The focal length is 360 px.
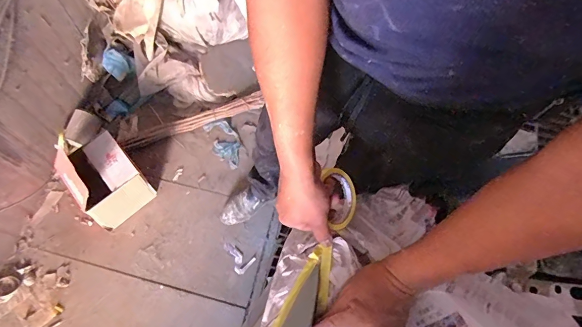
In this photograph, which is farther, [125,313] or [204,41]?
[204,41]

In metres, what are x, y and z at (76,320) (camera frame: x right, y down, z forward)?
(-0.760, 0.554, 1.176)

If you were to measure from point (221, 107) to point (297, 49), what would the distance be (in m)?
1.13

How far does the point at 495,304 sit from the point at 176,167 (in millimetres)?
1168

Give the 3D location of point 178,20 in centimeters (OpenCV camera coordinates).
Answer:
(-45.0, -56.4, 142.9)

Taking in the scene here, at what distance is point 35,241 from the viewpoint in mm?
1266

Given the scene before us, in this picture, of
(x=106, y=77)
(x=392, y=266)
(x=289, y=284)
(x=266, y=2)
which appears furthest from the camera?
(x=106, y=77)

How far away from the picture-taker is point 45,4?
1.21 m

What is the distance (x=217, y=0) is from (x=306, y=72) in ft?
3.85

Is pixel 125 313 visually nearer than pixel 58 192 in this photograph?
Yes

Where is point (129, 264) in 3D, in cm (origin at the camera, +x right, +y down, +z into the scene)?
(-59.9, 37.4, 126.2)

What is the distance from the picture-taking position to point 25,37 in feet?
3.78

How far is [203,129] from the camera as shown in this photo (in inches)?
58.07

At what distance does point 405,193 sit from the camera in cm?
64.0

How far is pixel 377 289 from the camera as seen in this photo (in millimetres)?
474

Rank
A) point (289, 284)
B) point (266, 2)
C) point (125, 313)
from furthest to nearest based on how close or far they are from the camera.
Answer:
point (125, 313) > point (289, 284) > point (266, 2)

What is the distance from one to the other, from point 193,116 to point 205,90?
0.387 ft

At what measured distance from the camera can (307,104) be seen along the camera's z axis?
44.7 cm

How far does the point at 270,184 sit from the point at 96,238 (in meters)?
0.71

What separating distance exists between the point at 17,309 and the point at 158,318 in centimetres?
51.5

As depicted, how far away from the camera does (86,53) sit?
4.624 feet

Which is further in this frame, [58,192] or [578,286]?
[58,192]

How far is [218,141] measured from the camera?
4.804ft
